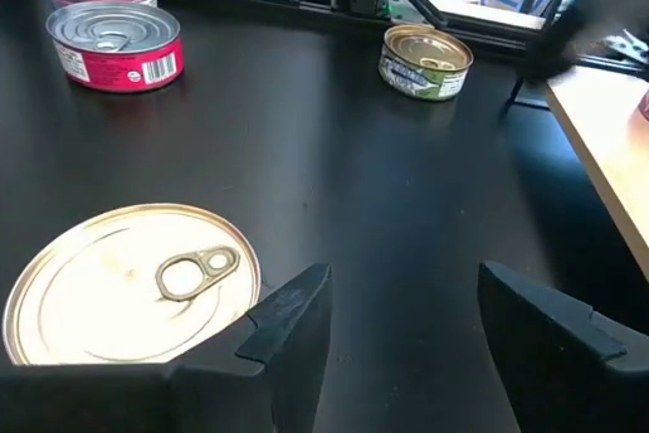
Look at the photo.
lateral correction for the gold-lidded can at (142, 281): Left
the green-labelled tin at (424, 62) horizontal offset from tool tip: 3.7 centimeters to the right
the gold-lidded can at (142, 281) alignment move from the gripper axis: 9.9 centimeters to the left, 2.5 centimeters down
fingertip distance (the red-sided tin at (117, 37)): 30.5 centimeters
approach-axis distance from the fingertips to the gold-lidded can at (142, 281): 4.0 centimeters
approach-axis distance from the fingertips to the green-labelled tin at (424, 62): 30.0 centimeters
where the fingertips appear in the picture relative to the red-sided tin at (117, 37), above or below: Below
